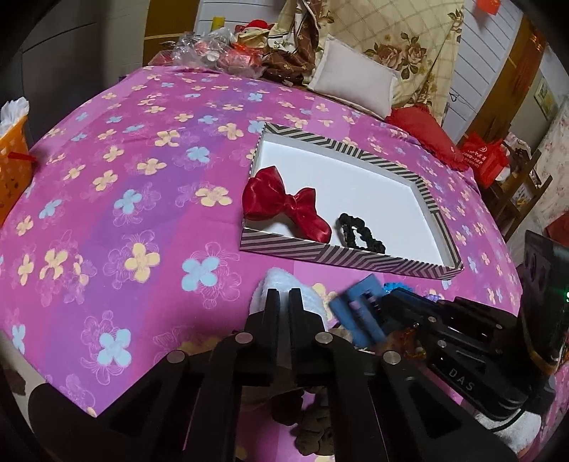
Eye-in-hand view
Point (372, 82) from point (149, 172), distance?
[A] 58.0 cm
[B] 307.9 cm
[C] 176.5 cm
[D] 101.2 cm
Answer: [D] 101.2 cm
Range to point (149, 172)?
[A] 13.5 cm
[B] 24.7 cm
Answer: [B] 24.7 cm
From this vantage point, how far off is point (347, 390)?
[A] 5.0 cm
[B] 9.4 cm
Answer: [A] 5.0 cm
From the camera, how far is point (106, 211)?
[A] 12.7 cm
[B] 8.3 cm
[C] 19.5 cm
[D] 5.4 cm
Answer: [C] 19.5 cm
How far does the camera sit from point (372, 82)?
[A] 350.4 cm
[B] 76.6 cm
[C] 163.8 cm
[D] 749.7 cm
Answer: [B] 76.6 cm
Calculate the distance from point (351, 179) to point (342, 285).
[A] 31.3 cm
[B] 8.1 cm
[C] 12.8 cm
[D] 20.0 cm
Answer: [D] 20.0 cm
